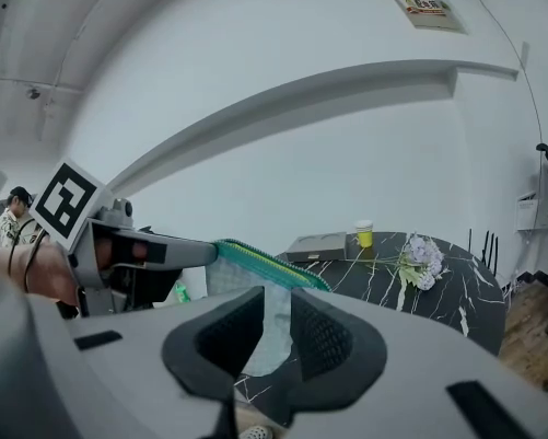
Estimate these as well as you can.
**Question:** How far are the surface at (176, 232) and the surface at (181, 149) from each other, in centimetres?
**Answer:** Approx. 58.1 cm.

**Question:** what depth is the surface at (176, 232) at
[centimetres]
**Answer:** Approx. 110.7 cm.

**Question:** Which object lies further away from the lens, the surface at (173, 223) or the surface at (181, 149)?
**Answer:** The surface at (173, 223).

**Question:** From where this photo was taken, how far away is the surface at (159, 113), in centimetres?
**Answer:** Approx. 77.8 cm.

**Question:** In this image, is the surface at (371, 130) over 100 cm away from the camera? Return a boolean.
**Answer:** False

**Question:** how far away is the surface at (319, 171) from the camera in this shot
[centimetres]
**Answer:** Approx. 78.2 cm.

**Question:** need distance the surface at (159, 113) to the surface at (319, 171)
[centimetres]
**Answer:** Approx. 101.4 cm.

**Question:** What's the depth to the surface at (398, 277), in centimetres?
**Answer:** Approx. 39.3 cm.

